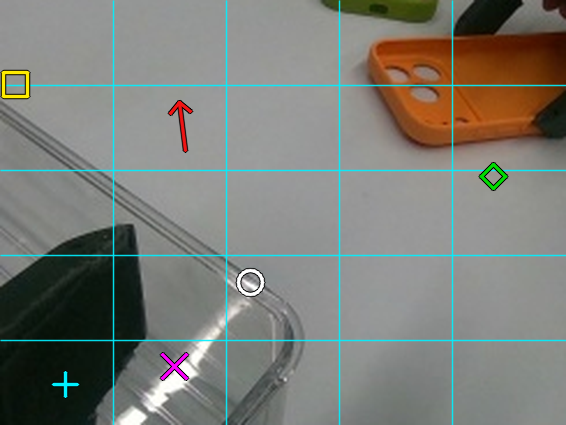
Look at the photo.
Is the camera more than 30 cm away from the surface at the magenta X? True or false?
False.
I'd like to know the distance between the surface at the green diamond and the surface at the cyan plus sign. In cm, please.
20.6
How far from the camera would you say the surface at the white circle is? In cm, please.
18.7
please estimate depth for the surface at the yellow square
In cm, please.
25.7
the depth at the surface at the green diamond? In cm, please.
22.6
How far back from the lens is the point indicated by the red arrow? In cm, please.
25.2
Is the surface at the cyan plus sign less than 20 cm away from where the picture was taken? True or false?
True.
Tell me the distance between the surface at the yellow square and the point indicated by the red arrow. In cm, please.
7.9
